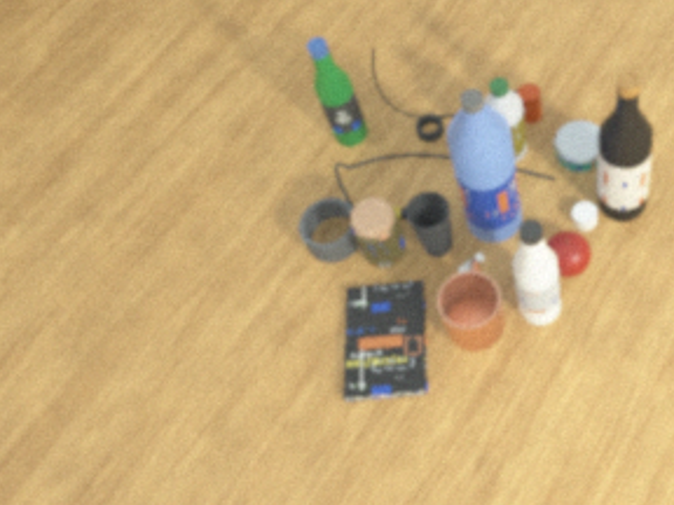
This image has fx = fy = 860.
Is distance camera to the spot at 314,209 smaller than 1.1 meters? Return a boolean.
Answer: False
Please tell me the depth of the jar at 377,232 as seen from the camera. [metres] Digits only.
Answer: 1.26
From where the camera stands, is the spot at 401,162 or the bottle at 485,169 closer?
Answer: bottle at 485,169
